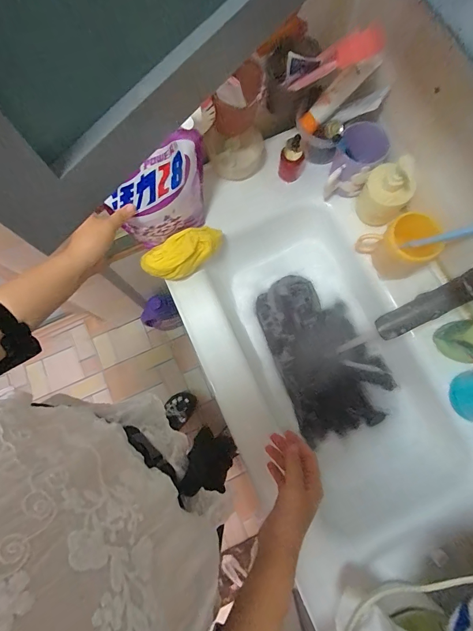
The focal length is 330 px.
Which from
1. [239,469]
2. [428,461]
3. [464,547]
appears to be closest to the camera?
[464,547]

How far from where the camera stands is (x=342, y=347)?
0.684 metres

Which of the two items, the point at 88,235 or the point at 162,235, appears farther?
the point at 162,235

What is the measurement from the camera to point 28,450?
0.223 meters

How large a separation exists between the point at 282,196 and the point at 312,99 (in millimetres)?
182

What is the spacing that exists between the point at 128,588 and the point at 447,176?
2.194ft

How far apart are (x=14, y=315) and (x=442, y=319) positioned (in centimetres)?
68.5

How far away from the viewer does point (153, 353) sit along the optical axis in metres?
1.480

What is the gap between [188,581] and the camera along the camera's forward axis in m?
0.277

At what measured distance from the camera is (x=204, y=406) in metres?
1.376

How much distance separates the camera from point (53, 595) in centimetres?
17.0

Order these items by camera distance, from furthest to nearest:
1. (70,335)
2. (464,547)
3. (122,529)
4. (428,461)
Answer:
(70,335), (428,461), (464,547), (122,529)

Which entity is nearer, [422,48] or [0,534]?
[0,534]

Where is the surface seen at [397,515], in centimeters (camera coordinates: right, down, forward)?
(27.5, 34.1, 56.2)

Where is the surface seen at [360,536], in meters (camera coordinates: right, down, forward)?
(0.209, 0.373, 0.557)

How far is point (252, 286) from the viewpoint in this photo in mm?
720

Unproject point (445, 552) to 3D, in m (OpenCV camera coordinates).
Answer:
(0.328, 0.373, 0.517)

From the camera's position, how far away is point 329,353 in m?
0.675

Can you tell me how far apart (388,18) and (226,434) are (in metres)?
1.247

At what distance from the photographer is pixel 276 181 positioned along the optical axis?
68.4 cm

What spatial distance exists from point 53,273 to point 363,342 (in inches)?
22.84

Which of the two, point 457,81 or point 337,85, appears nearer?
point 457,81

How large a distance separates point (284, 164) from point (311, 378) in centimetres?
42.7
